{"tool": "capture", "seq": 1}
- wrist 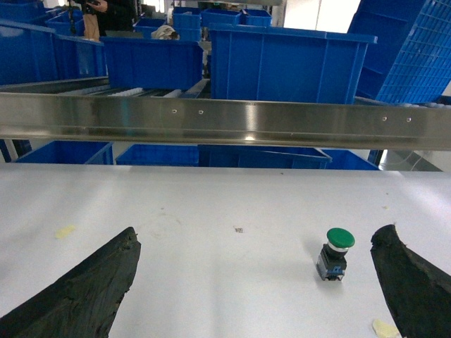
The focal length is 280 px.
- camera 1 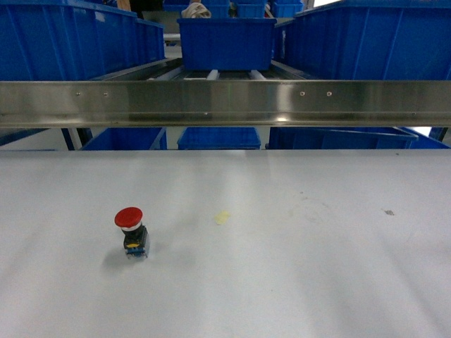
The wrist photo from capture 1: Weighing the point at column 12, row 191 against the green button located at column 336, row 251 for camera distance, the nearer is the green button located at column 336, row 251.
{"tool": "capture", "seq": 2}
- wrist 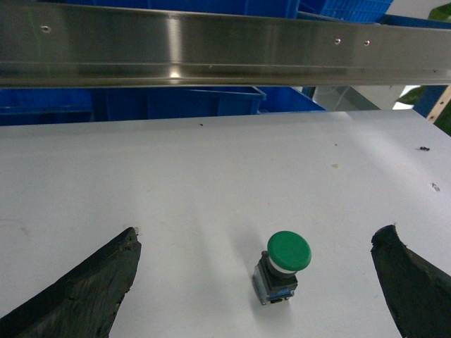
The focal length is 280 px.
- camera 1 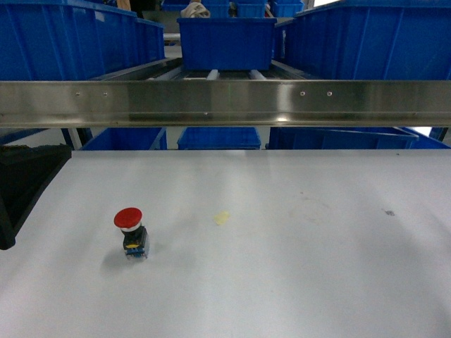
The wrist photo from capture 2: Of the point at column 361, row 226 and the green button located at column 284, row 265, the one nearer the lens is the green button located at column 284, row 265.
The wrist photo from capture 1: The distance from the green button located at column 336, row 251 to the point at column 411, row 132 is 0.414m.
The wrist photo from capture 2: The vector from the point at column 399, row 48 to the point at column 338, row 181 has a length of 0.266m.
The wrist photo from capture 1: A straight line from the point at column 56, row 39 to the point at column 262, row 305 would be 1.003m long.
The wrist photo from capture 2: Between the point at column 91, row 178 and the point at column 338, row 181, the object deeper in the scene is the point at column 338, row 181.
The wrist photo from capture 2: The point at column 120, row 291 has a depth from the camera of 0.086m.
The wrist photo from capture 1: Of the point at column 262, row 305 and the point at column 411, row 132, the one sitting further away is the point at column 411, row 132.
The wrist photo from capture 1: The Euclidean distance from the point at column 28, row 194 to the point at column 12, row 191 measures 0.042m.
